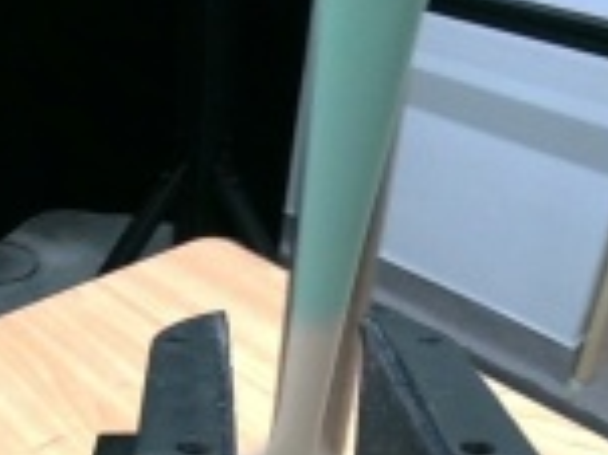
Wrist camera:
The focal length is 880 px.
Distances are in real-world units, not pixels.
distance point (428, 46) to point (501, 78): 15 cm
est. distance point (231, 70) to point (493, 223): 57 cm
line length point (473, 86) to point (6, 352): 120 cm
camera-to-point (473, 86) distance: 164 cm
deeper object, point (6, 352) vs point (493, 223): point (493, 223)
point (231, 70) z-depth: 165 cm
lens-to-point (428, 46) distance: 168 cm
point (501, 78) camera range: 160 cm
